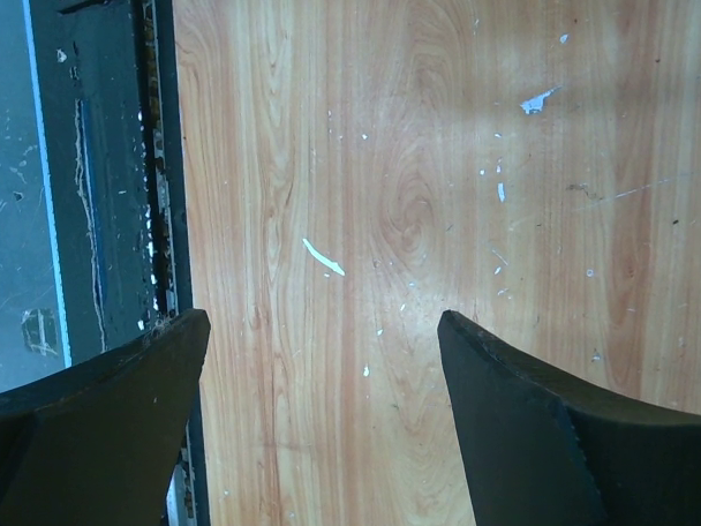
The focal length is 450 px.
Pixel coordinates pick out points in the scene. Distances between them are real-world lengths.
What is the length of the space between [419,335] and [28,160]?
0.374 metres

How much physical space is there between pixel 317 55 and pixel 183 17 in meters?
0.108

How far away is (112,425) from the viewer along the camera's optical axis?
3.44 inches

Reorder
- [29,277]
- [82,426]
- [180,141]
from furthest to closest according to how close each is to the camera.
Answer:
1. [29,277]
2. [180,141]
3. [82,426]

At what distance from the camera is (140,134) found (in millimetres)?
325

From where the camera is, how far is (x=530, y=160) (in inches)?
8.25

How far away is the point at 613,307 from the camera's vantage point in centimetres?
20.2

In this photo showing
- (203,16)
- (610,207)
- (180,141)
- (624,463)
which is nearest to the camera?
(624,463)

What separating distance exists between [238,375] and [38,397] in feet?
0.797

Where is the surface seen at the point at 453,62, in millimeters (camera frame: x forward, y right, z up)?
(219, 50, 98)

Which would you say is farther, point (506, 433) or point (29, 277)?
point (29, 277)

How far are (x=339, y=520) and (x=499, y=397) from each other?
0.240 meters

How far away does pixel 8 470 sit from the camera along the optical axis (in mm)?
60

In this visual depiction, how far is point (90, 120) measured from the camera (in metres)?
0.342

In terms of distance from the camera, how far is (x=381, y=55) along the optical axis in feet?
0.770

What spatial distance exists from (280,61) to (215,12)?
0.201 feet

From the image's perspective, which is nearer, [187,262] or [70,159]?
[187,262]

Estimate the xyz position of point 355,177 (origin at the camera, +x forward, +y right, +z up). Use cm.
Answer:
(25.1, 0.3, 4.8)

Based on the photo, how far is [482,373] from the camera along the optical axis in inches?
4.22

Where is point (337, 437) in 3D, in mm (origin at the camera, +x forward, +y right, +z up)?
(281, -8, -109)

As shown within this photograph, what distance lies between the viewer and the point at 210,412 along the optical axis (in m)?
0.329

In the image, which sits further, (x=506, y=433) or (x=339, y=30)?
(x=339, y=30)

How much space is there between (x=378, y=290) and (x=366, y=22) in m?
0.144
